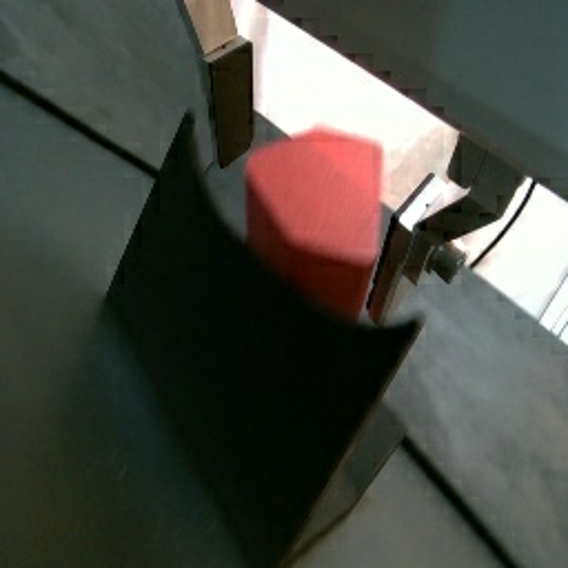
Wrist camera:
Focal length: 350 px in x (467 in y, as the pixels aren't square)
Measured from the camera, pixel column 32, row 293 is 13.0 centimetres away.
Ranking pixel column 542, row 378 and pixel column 43, row 129 by depth, the farther comes out as pixel column 542, row 378.
In camera coordinates, pixel column 318, row 58 has a depth of 69.5 centimetres.
The actual distance between pixel column 442, row 356 and pixel column 393, row 191 is close to 27.9 centimetres.
The depth of pixel column 442, row 356 is 33.9 centimetres.
Relative to the camera, pixel column 393, row 191 is deeper than pixel column 340, row 282 by 45.1 centimetres.
